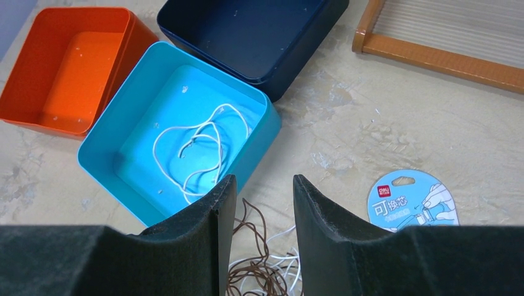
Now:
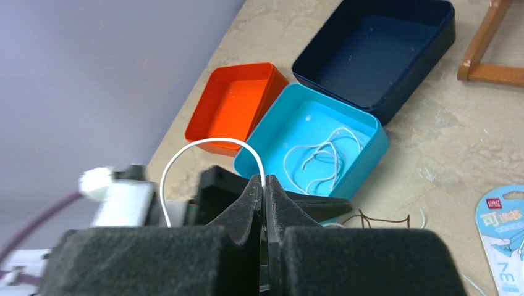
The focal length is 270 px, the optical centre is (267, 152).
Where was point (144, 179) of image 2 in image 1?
moved
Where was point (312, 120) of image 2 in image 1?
[190, 92]
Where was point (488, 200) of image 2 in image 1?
[379, 188]
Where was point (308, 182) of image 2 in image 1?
[186, 174]
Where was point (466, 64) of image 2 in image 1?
[362, 33]
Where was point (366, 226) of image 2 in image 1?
[257, 224]
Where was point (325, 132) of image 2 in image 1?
[207, 108]
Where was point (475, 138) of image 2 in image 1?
[367, 118]
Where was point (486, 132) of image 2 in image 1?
[378, 112]
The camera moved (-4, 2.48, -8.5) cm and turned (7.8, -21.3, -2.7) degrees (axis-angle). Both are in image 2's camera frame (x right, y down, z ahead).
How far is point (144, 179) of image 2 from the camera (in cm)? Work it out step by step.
Match in image 1: it moved, so can't triangulate
Estimated depth: about 16.5 cm
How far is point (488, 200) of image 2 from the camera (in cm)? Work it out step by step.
Match in image 1: (379, 188)
Lens distortion: small
Corrected for the turn = (379, 188) rotated by (-7.8, 21.3, 2.7) degrees = (530, 253)
Disparity in y = 253 - 200 = 53 px
Pixels from centre = 253 - 152 = 101 px
Depth = (focal length * move down - pixels from centre * move ahead) / disparity = (270 * 2.48 - 101 * (-8.5)) / 53 = (669.6 - (-858.5)) / 53 = 1528.1 / 53 = 28.8 cm
